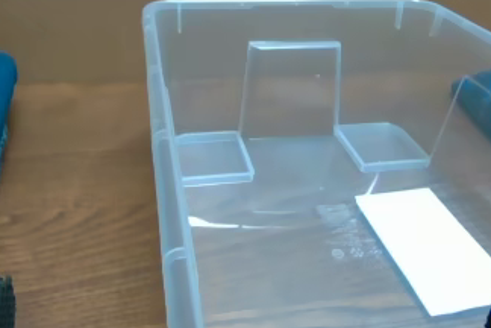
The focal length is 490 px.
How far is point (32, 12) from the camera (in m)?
0.548
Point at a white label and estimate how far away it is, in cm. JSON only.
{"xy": [453, 275], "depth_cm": 34.0}
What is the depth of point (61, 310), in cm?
30.1
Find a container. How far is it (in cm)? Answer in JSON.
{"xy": [329, 100], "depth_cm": 48.6}
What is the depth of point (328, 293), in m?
0.323
